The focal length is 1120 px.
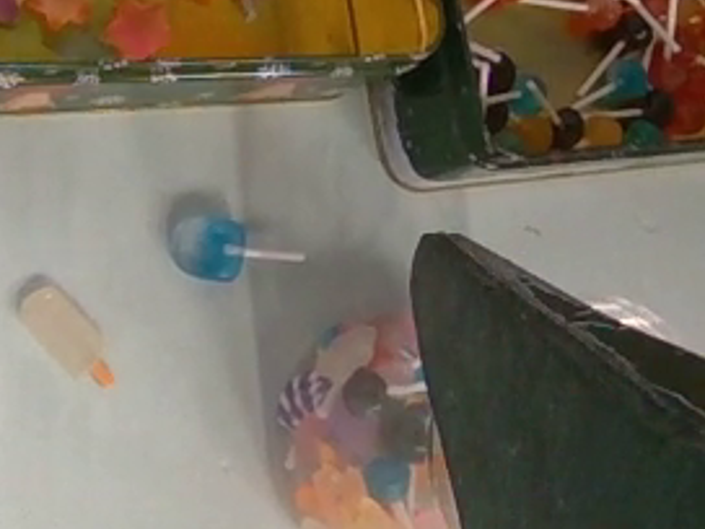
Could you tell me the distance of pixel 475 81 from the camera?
0.361 m

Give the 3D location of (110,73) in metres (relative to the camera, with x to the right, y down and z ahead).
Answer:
(-0.066, -0.052, 0.297)

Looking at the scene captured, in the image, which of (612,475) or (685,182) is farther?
(685,182)

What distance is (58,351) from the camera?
32.6cm

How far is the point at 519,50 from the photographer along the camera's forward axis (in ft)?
1.390

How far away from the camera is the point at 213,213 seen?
0.360m

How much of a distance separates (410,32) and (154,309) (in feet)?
0.390

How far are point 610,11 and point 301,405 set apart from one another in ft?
0.646

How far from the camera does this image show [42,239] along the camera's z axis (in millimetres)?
328

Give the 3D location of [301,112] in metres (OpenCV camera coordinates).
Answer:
(-0.018, -0.052, 0.382)

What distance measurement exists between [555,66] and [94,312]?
20.0 cm

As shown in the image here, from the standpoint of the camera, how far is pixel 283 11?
37.1 centimetres

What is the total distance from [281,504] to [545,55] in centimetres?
19.0

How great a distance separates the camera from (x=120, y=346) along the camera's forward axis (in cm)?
33.8

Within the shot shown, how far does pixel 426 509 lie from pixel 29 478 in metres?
0.119

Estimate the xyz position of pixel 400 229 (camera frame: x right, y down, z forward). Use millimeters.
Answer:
(15, -13, 397)

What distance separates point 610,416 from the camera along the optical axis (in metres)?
0.100

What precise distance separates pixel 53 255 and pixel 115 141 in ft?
0.139

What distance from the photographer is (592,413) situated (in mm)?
104
